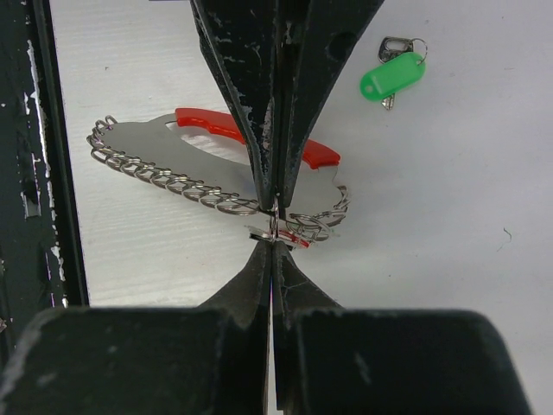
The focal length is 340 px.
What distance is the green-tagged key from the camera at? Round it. 23 cm
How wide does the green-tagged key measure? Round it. 2 cm
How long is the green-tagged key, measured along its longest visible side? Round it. 5 cm
